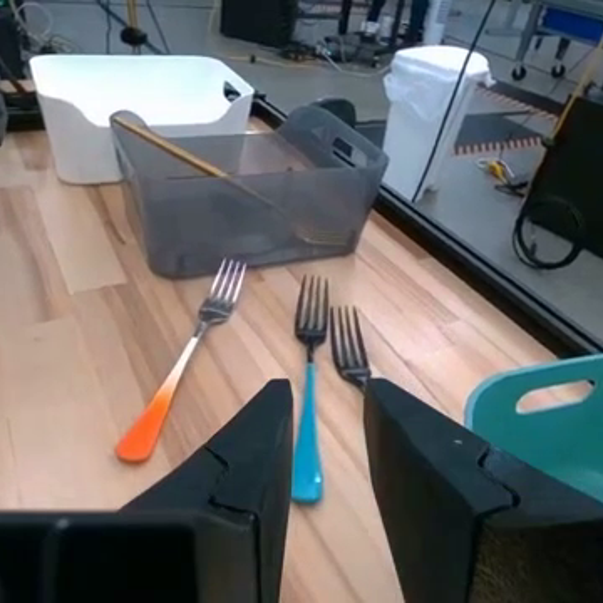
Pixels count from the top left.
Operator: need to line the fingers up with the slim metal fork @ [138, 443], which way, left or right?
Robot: left
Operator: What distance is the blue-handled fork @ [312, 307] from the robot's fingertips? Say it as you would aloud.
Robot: twenty-eight centimetres
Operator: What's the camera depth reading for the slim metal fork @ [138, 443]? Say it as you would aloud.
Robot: twenty-eight centimetres
